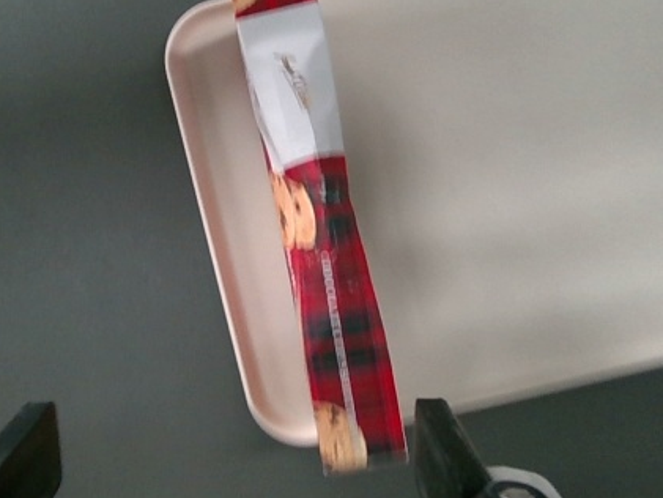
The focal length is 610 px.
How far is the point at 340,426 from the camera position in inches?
10.31

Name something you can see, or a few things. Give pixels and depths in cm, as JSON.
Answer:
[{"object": "tray", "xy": [555, 167], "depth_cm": 34.9}]

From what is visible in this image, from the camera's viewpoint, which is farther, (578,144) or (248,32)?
(578,144)

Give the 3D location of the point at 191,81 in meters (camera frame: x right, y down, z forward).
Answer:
(-0.081, -0.097, 0.343)

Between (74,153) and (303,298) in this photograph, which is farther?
(74,153)

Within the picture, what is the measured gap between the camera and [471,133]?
0.348 metres

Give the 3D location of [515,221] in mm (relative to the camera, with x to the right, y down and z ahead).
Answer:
(102, -16, 350)

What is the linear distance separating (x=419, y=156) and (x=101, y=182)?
0.185 meters

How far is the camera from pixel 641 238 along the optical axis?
35.1 centimetres

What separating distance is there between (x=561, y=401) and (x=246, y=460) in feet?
0.589

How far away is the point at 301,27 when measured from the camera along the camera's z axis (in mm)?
256

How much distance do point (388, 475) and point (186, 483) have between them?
0.115 metres

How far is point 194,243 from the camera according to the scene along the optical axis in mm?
350

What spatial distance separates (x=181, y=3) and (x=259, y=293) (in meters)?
0.176

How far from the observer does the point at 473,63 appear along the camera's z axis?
13.62 inches

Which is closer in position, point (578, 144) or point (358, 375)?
point (358, 375)

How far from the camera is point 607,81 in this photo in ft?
1.137

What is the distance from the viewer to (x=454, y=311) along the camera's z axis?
0.352 m
